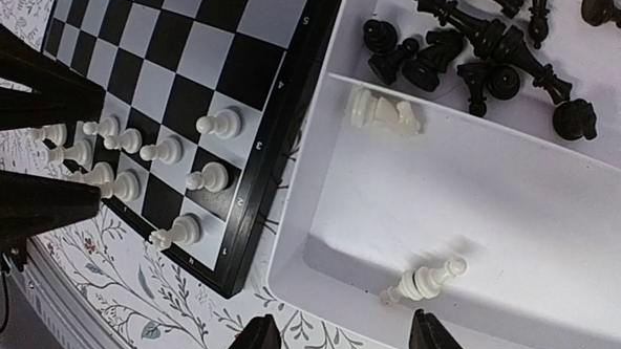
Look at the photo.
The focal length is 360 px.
How far am I from the white pawn at pixel (213, 177), measured at the fingertips? Roughly is fine.
Answer:
11cm
Is the board at pixel (196, 6) still farther away than 30cm along the line the tool tip is pointing?
Answer:
No
Would a 2cm advance of the TCP along its approach vector fall short of the white two-compartment tray at pixel (558, 223)?
Answer:
Yes
Say whether the white two-compartment tray at pixel (558, 223) is left of the gripper.
Answer:
No
